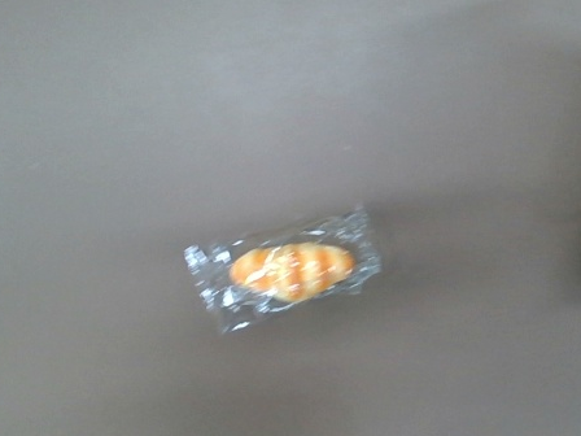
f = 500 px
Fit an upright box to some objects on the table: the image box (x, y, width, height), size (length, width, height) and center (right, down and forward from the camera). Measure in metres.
- plastic wrapped bread: [184, 208, 197, 124]; [0.203, 0.100, 0.030]; [-0.005, 0.060, 0.550] m

